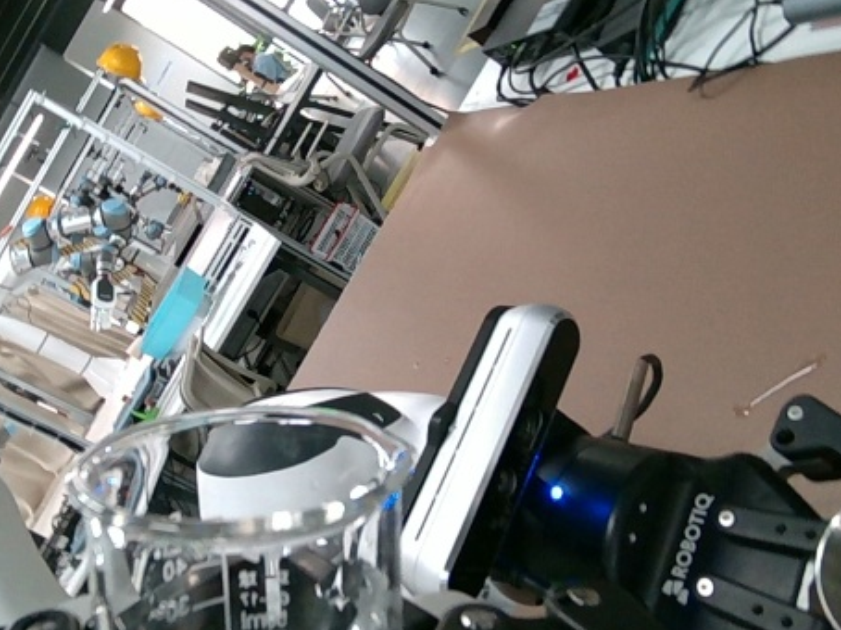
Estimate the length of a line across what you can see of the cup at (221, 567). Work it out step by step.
Physical span ≈ 4.5 cm
Edge pixels: (93, 567), (399, 567)
Span in pixels = 399 - 93 = 306 px
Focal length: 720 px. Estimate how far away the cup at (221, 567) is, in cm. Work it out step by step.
Depth = focal length · physical span / span in pixels = 720 · 4.5 / 306 = 10.6 cm
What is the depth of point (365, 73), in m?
1.267
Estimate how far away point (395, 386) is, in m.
0.936
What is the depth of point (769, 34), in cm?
62.3
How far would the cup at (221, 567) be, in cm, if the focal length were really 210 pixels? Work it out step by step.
Depth = focal length · physical span / span in pixels = 210 · 4.5 / 306 = 3.1 cm
